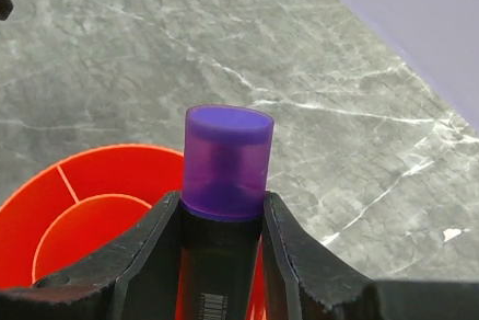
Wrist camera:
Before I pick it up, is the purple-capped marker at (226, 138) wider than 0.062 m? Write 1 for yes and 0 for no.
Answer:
0
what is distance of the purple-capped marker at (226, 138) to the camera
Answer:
Approx. 0.123 m.
